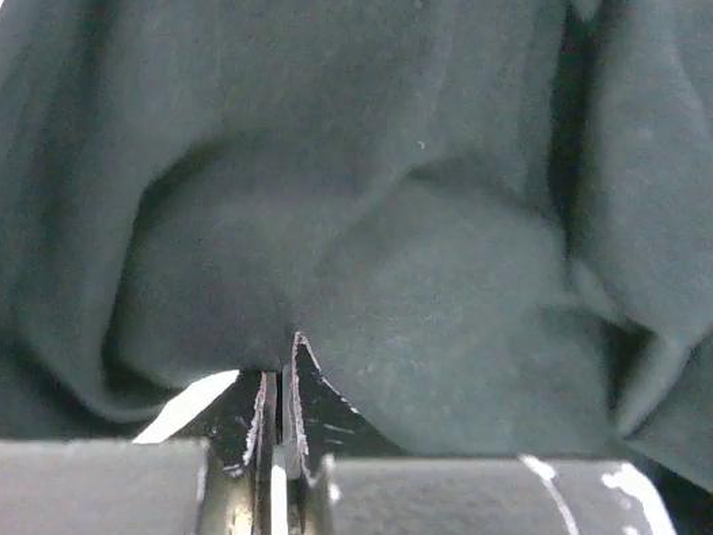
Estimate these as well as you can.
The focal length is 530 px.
Tell me the along-axis distance from the gripper's tips to the black cloth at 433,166. I need it in cm. Answer: 4.6
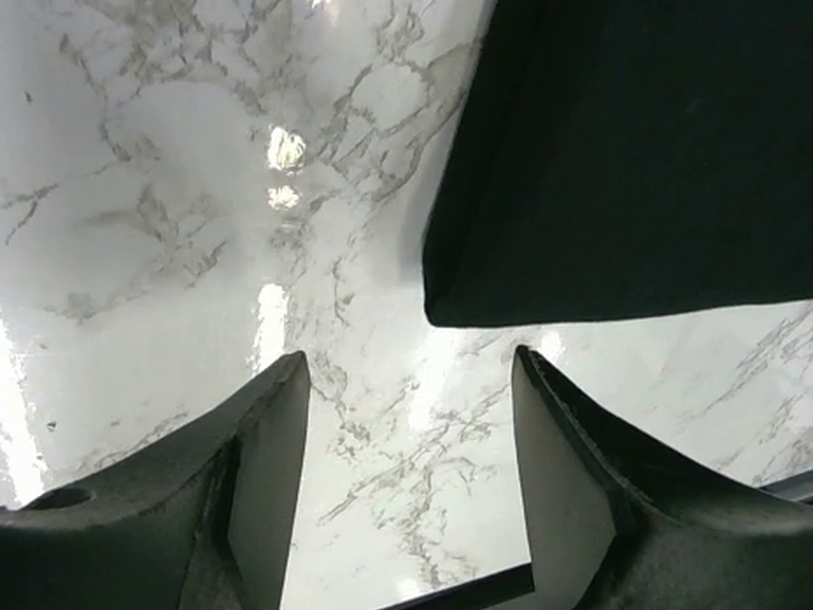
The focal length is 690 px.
Tell me the along-axis distance from the gripper's tips to the black cloth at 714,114. I need it in cm. Answer: 6.2
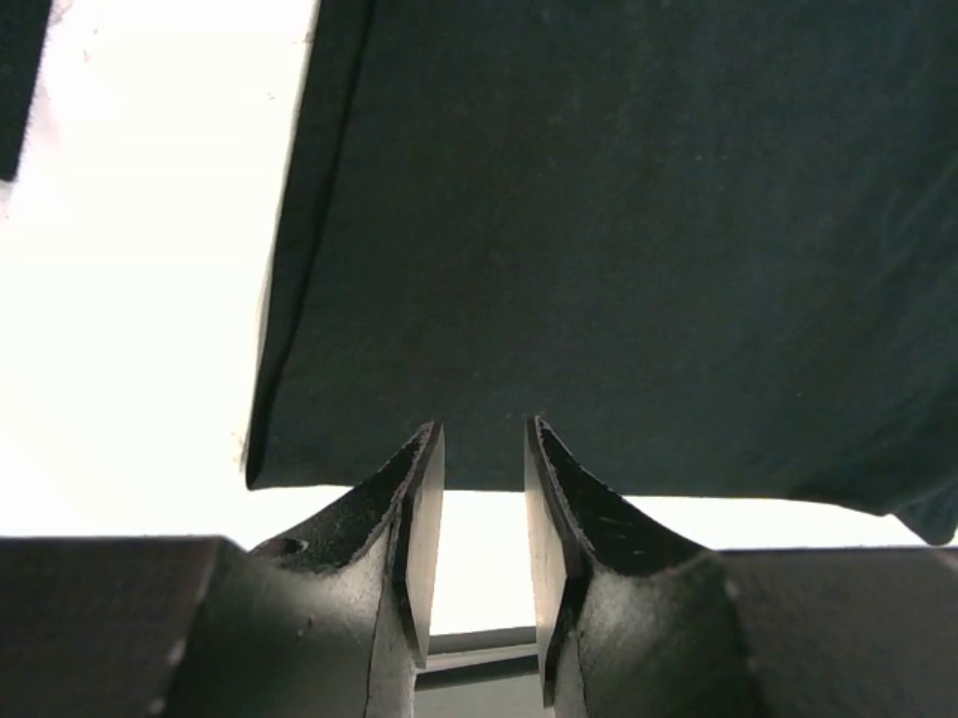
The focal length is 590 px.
Tell me the along-axis distance from the gripper's tips to the black cloth at 656,225. I need it in cm. Answer: 11.6
